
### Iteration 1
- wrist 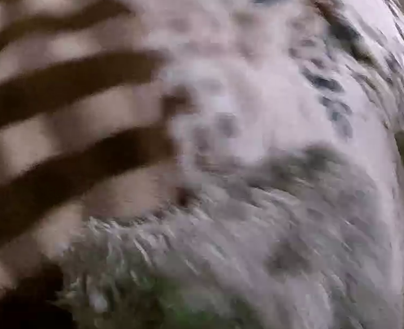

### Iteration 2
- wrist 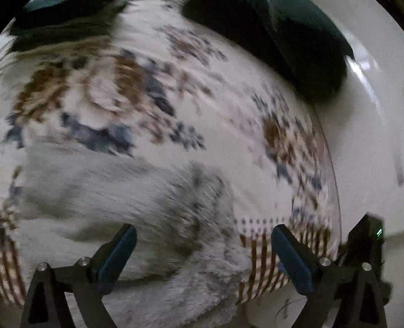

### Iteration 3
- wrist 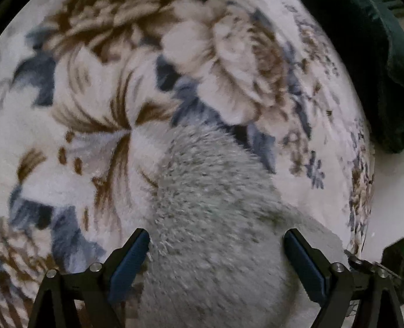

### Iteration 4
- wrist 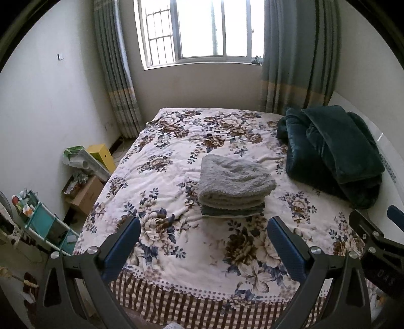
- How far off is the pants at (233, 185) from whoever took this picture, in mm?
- 601 millimeters
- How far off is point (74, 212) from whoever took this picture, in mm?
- 1265 millimeters
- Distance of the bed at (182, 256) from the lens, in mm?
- 590 millimeters
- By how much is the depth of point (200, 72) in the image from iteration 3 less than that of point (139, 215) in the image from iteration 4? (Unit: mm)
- 586 millimeters
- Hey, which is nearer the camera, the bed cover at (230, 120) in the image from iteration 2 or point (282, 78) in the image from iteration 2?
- the bed cover at (230, 120) in the image from iteration 2
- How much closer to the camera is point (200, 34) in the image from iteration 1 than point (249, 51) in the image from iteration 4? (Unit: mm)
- 1131 millimeters
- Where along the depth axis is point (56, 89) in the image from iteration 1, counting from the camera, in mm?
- 119 millimeters
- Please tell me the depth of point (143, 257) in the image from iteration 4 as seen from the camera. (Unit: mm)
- 575 millimeters
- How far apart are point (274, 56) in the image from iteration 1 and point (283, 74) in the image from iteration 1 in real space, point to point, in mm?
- 15 millimeters
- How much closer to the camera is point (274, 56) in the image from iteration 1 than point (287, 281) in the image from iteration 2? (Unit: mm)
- 80 millimeters
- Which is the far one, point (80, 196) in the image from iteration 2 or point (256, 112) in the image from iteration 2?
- point (256, 112) in the image from iteration 2
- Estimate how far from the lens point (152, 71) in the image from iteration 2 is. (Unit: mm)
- 326 millimeters
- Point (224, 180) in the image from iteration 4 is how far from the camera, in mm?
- 606 millimeters
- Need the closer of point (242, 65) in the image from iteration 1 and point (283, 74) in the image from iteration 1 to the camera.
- point (242, 65) in the image from iteration 1
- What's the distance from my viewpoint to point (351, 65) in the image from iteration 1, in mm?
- 365 millimeters
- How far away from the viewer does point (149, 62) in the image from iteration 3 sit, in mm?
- 130 millimeters
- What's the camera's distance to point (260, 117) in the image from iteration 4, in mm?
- 1392 millimeters
